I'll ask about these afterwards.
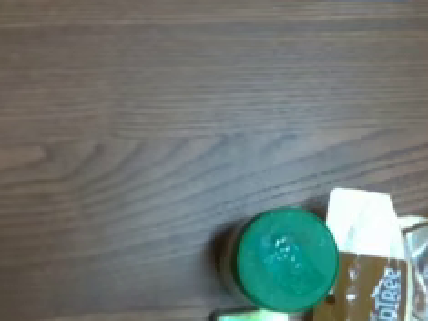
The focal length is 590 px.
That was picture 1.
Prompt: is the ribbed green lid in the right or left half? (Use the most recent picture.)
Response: right

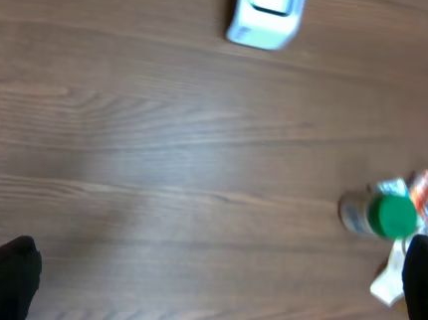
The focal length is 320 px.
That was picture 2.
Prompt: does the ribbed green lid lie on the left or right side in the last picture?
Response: right

